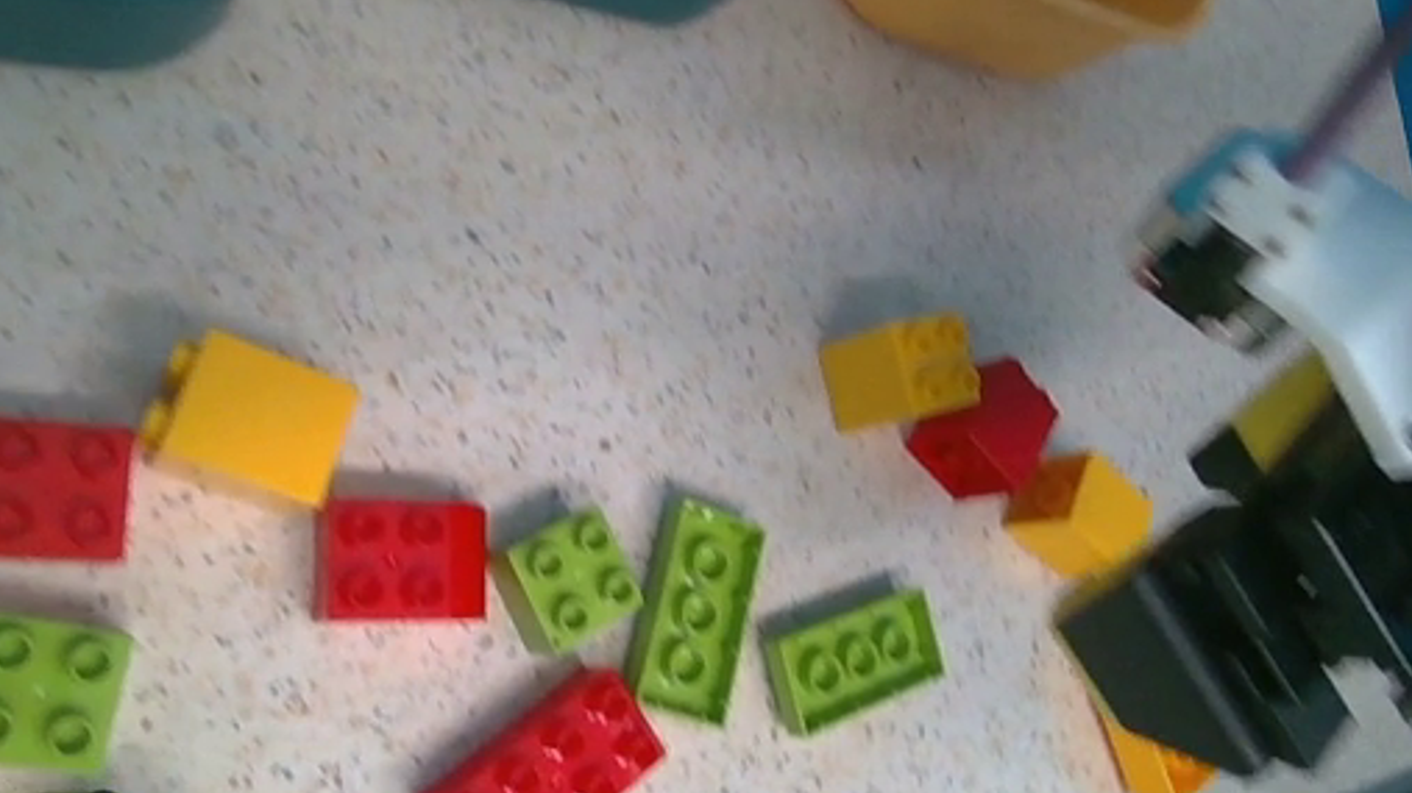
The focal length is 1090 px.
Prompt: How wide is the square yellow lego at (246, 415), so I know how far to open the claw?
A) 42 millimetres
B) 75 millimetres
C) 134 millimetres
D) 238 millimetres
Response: A) 42 millimetres

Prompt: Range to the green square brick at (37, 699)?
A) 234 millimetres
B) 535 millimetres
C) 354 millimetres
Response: A) 234 millimetres

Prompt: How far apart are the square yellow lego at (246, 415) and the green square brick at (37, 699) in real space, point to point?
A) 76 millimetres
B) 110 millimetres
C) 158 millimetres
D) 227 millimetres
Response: A) 76 millimetres

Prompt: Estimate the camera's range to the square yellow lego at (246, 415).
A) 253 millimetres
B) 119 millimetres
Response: A) 253 millimetres

